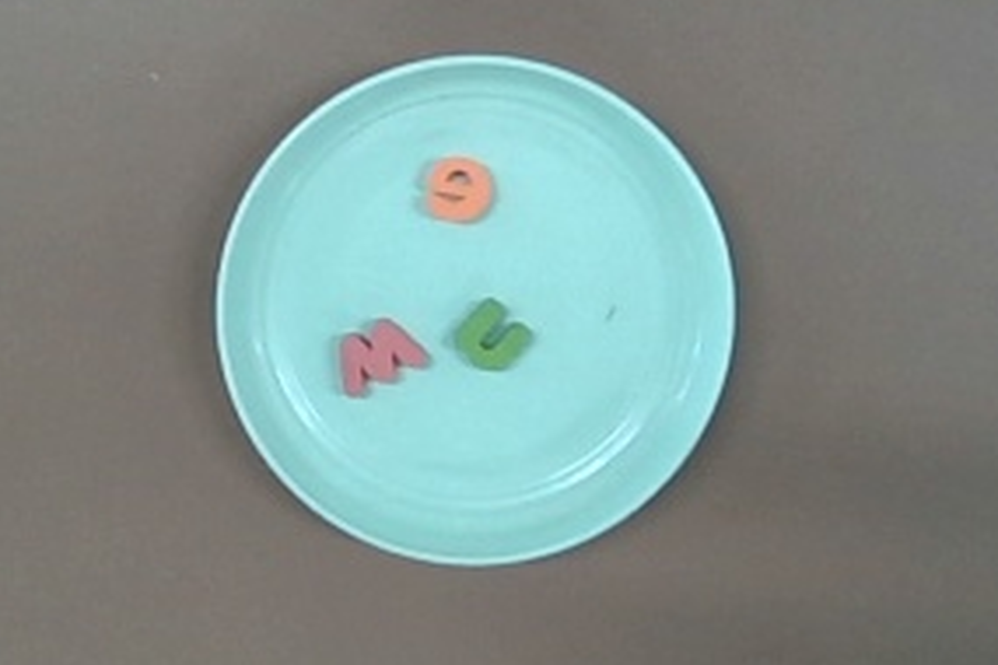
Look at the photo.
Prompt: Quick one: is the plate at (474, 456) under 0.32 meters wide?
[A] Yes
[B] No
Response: A

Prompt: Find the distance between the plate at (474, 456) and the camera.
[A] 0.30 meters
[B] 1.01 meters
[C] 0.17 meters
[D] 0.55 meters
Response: D

